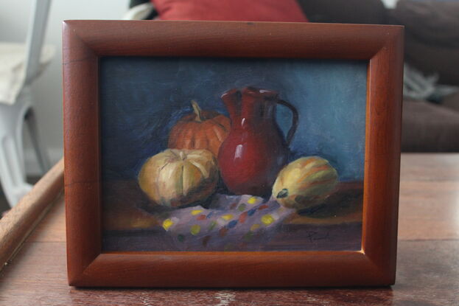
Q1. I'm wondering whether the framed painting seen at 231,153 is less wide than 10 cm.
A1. No.

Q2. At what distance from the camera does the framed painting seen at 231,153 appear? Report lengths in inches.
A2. 20.2 in.

